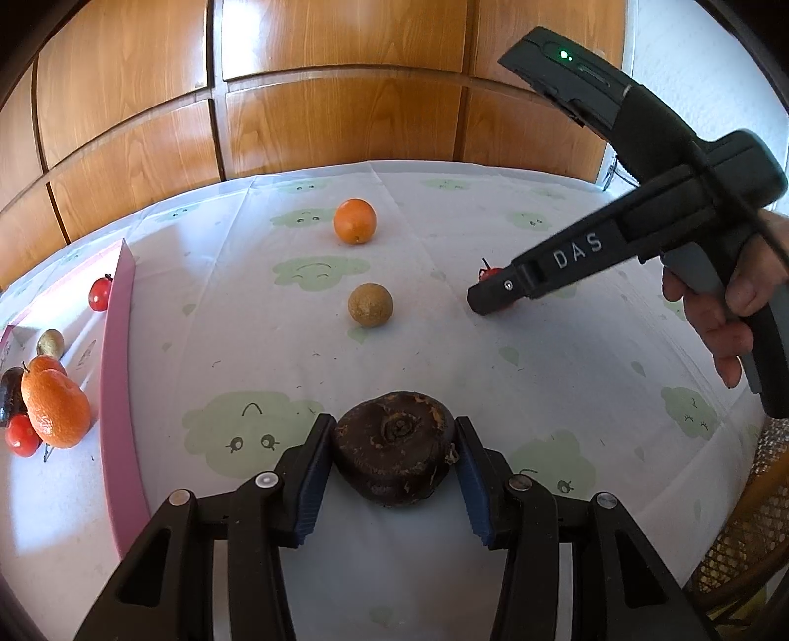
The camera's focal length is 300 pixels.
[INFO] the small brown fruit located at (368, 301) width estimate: 2.3 centimeters
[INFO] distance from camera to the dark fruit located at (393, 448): 9.7 centimeters
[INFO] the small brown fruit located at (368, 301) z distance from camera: 15.6 centimeters
